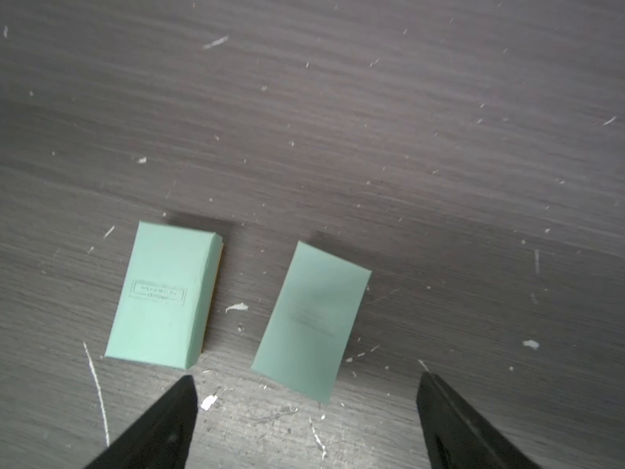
1. how far is it the plainer box at x=312, y=316 to the framed-print box at x=163, y=294
Use inches. Reply in plain English.
Somewhere around 3.7 in.
2. How far off is the framed-print box at x=163, y=294 from whoever took this picture? Use inches. Reply in plain English.
6.5 in from the camera.
3. How wide is the plainer box at x=312, y=316 where the fingers would close on it? Use inches. Reply in plain English.
It's about 1.9 in across.
